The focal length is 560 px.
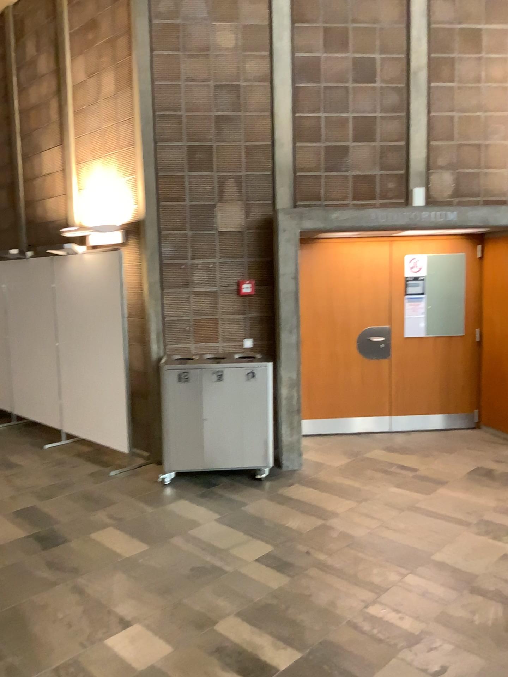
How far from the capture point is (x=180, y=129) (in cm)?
489

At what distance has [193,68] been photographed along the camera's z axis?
4.86 metres

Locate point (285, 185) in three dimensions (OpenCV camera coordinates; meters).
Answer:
(0.28, -1.26, 4.86)

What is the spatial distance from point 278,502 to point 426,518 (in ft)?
3.43

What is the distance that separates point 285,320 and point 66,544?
94.3 inches

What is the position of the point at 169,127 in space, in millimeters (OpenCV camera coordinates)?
(-729, -1781, 4895)

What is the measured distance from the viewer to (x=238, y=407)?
458cm

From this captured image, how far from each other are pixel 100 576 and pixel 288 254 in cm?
282

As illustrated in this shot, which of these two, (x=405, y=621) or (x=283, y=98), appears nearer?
(x=405, y=621)

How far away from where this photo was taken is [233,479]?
466 centimetres

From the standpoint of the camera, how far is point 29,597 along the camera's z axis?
9.70 feet

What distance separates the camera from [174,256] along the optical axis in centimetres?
498

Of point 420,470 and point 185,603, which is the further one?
point 420,470

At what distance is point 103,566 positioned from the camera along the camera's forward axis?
3283 millimetres

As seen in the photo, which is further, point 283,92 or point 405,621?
point 283,92

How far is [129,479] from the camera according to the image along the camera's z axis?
4.67 meters

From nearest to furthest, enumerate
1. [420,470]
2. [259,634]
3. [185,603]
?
1. [259,634]
2. [185,603]
3. [420,470]

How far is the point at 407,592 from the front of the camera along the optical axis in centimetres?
294

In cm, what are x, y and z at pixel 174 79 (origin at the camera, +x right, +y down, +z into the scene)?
(-68, -218, 486)

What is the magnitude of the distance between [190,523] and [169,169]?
2.96 metres

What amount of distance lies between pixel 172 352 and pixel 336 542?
2211 millimetres

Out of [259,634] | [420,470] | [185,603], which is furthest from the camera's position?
[420,470]

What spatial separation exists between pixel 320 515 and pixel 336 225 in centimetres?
241
